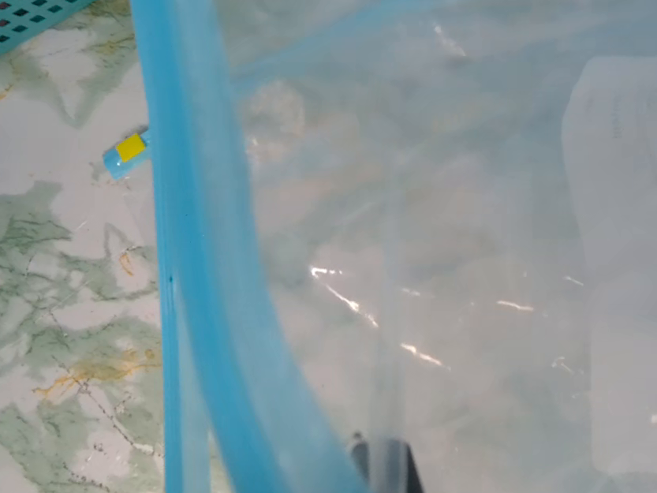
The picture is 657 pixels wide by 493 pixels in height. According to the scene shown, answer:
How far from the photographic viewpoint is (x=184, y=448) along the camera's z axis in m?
0.28

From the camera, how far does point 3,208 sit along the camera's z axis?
0.977ft

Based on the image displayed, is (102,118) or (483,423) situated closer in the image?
(483,423)

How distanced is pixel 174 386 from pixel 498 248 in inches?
6.95

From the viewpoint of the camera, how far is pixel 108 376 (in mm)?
288

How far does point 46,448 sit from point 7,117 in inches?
6.51

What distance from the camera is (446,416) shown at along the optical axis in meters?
0.27

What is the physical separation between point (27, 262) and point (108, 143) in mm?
72

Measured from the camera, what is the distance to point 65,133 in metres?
0.29

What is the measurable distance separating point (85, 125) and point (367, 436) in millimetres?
214

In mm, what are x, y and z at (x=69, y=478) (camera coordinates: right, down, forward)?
(-127, 105, 288)

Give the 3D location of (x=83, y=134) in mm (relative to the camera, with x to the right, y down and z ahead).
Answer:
(-134, -59, 294)

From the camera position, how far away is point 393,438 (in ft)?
0.88

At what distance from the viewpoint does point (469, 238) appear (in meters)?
0.27

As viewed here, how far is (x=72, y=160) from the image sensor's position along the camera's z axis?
294 mm

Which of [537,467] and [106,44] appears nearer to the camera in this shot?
[537,467]
